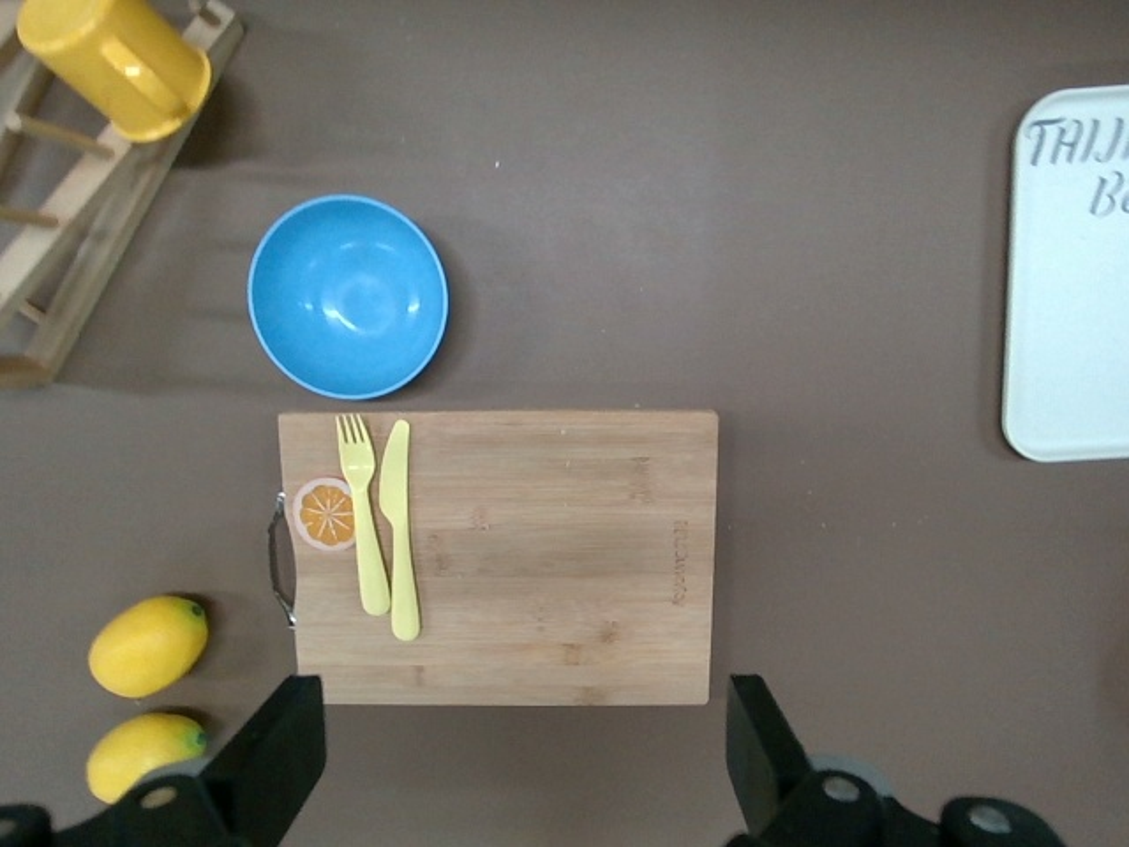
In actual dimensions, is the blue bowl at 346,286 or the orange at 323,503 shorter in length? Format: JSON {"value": "orange"}
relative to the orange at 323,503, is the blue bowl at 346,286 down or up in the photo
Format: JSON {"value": "up"}
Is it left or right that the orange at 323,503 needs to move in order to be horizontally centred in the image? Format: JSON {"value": "right"}
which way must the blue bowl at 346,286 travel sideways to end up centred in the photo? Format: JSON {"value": "right"}
